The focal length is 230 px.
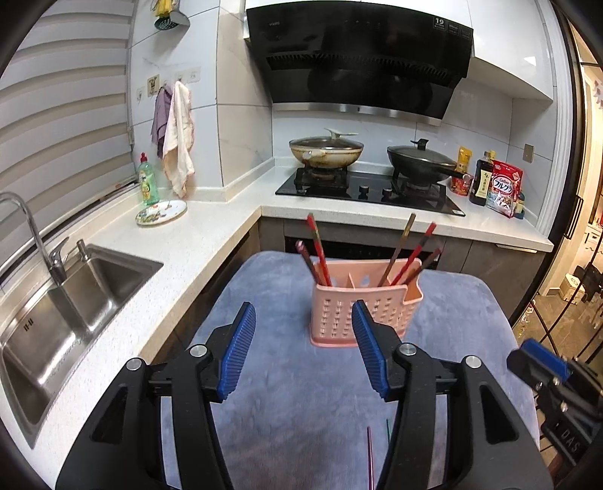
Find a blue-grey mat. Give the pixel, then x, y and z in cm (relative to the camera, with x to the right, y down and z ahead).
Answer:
[302,396], at (0.0, 23.5, 30.5)

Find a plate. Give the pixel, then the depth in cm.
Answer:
(161,212), 72.8 cm

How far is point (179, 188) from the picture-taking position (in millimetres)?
783

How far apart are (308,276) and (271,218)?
0.333 m

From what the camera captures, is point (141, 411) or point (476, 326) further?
point (476, 326)

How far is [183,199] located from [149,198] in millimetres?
166

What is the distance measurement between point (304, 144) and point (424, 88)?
657mm

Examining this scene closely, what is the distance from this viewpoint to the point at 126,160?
0.748 m

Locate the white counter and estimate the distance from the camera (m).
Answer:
(181, 245), 0.560 m

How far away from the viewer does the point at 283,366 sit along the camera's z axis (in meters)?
0.352

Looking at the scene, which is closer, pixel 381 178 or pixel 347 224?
pixel 347 224

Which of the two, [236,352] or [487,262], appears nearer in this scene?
[236,352]

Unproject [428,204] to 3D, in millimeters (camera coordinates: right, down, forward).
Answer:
(503, -159, 820)

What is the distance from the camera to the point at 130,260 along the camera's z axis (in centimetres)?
50.1

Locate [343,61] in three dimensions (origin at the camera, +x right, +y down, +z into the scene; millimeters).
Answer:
(179, -789, 757)

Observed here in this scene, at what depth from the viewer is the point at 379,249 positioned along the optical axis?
0.803m

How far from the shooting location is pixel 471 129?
3.080 feet

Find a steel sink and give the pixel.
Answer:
[68,302]

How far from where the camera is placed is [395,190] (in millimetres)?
935

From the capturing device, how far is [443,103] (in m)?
0.821

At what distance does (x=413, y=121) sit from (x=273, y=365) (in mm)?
1270

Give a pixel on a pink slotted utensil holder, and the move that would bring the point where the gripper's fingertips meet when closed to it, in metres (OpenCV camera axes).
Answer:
[339,314], offset (0.057, 0.073, 0.213)

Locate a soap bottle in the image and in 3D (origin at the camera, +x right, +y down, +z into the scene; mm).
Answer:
(148,181), at (-636, -261, 780)
